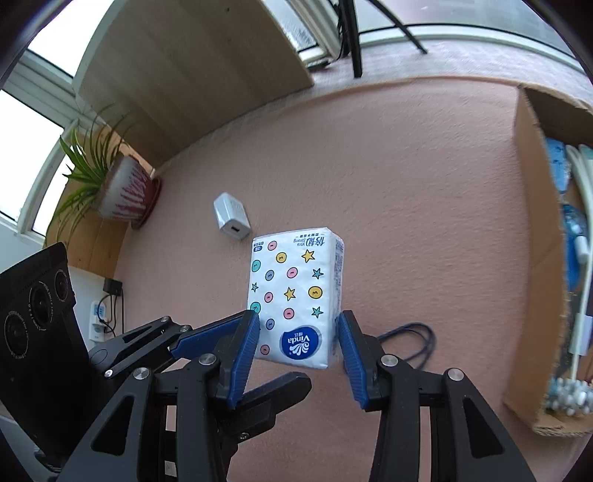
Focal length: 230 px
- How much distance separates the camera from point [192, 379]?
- 6.1 cm
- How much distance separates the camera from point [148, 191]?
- 43.1 cm
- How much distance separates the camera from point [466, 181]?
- 14.9 cm
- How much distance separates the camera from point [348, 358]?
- 8.6 cm
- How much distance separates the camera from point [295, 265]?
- 11.7 cm
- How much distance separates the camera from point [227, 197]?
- 24.1 cm
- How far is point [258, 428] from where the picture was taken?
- 6.3 cm
